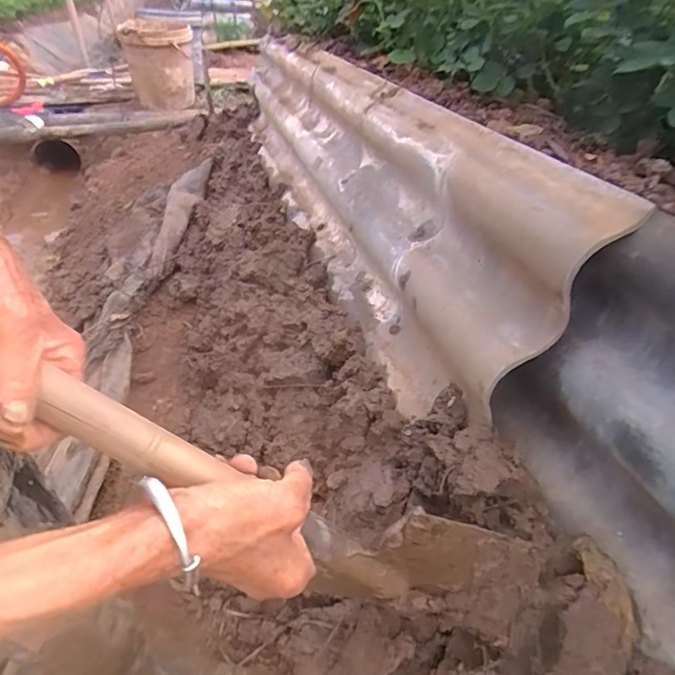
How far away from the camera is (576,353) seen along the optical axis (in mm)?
482

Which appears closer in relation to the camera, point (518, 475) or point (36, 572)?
point (36, 572)

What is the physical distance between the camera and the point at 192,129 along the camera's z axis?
1874 millimetres

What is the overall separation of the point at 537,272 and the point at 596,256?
52 mm

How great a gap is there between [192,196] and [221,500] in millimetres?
1186

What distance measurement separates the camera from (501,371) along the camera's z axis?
47.5cm

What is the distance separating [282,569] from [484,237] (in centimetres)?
42.2

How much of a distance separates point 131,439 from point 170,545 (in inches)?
2.66

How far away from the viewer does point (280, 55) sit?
1646 millimetres

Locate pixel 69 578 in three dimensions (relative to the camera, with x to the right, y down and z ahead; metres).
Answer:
(-0.123, 0.110, 0.225)

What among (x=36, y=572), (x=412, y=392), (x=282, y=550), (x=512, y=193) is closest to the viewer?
(x=36, y=572)

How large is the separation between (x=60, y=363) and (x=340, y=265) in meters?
0.612

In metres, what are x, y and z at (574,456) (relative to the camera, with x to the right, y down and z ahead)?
(0.244, 0.122, 0.506)

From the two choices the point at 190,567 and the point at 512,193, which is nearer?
the point at 190,567

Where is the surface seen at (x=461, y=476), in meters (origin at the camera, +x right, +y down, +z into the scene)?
(0.107, 0.120, 0.425)

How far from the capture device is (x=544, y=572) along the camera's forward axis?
0.419 m

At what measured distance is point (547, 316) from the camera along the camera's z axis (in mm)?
461

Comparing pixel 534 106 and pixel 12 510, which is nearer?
pixel 12 510

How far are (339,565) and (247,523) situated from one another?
90 mm

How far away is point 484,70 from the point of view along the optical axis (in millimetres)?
681

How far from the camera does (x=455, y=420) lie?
0.520 metres

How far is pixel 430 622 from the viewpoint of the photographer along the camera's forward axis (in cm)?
46.4

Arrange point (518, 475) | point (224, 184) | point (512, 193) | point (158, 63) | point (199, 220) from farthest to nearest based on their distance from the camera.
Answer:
1. point (158, 63)
2. point (224, 184)
3. point (199, 220)
4. point (512, 193)
5. point (518, 475)
